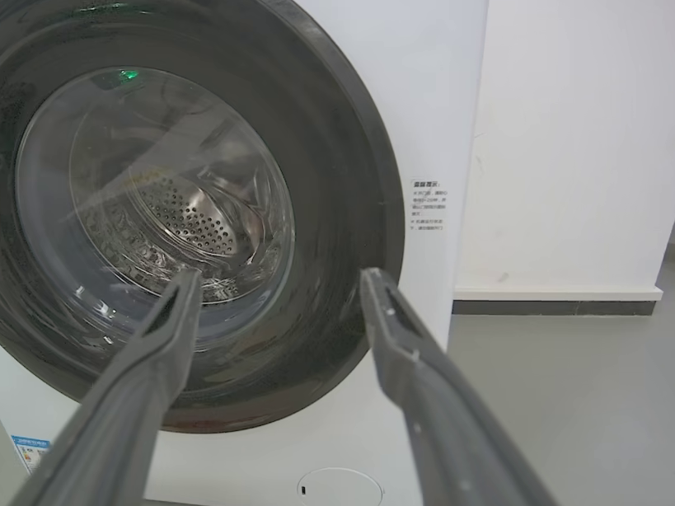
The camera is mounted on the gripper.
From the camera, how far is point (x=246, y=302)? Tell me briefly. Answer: From where the picture was taken, point (x=246, y=302) is about 45.6 cm away.
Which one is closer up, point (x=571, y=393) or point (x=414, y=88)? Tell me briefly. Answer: Of point (x=571, y=393) and point (x=414, y=88), the camera is closer to point (x=414, y=88).
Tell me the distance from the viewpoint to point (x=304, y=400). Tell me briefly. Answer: Point (x=304, y=400) sits 44.1 cm from the camera.
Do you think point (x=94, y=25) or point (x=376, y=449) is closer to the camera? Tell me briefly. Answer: Looking at point (x=94, y=25) and point (x=376, y=449), what sits nearer the lens is point (x=94, y=25).
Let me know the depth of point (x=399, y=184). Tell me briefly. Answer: Point (x=399, y=184) sits 34.3 cm from the camera.
